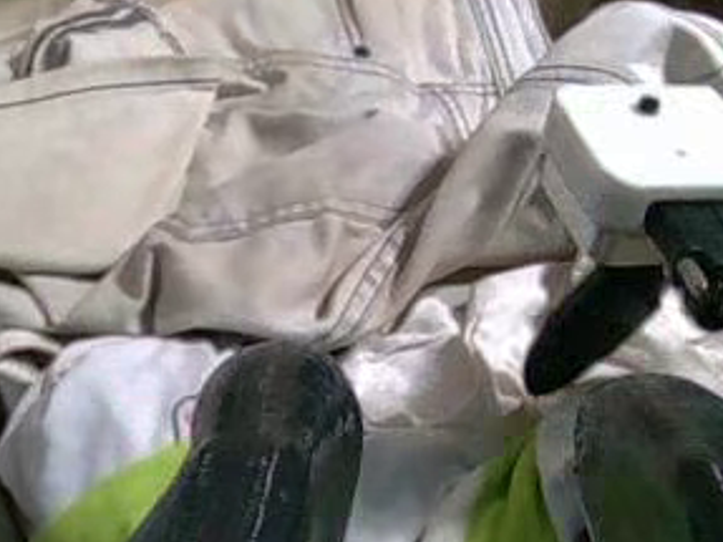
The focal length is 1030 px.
So which is further, the surface at x=613, y=167 or the surface at x=661, y=34?
Answer:
the surface at x=661, y=34
The surface at x=207, y=386 — depth in millimetres?
Answer:
96 mm
Distance from the surface at x=613, y=167 to the surface at x=207, y=386 in millimetres?
Answer:
165 mm
For this image, determine the depth of the surface at x=311, y=215. Measure in millimetres.
Answer:
401 mm
What's the distance to the surface at x=159, y=31 from the camera position in millimetres?
Answer:
500 mm
Judge whether the surface at x=278, y=434 lies more than 130 mm away from the camera. (Y/N)
Answer:
N
Give me the depth of the surface at x=46, y=354. Measure in millimetres.
Answer:
352 mm
